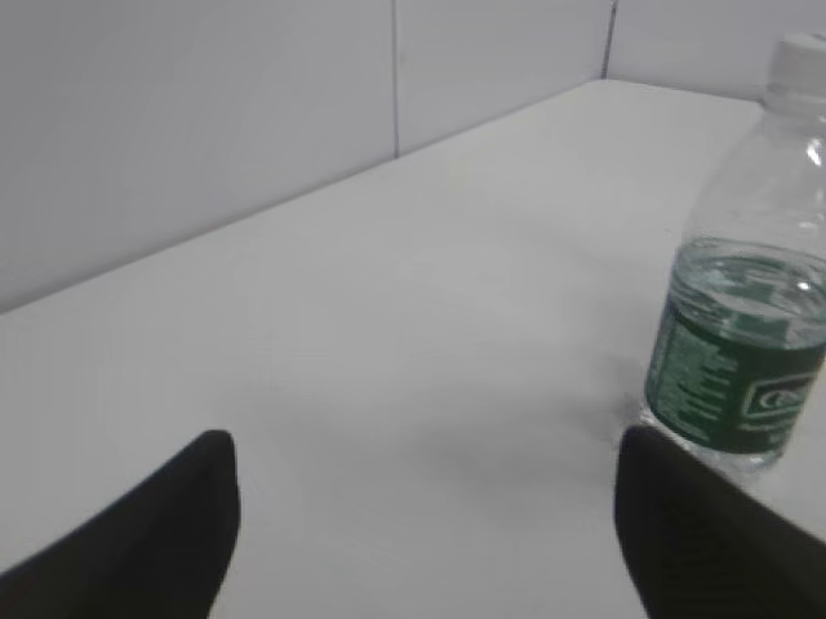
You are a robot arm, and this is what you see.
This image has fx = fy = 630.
The cap at x=796, y=63, relative to the gripper: left side or right side? Format: JSON
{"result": "right"}
In the camera on the hand, the cap at x=796, y=63 is how much up or down from the gripper center line, in inches? Format: JSON Use signs: + is up.
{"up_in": 2.7}
gripper has to go left to reach the bottle at x=742, y=348? Format: JSON
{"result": false}
how much further forward from the jaw tips to the cap at x=796, y=63
I need it in inches. Format: JSON
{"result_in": 4.7}
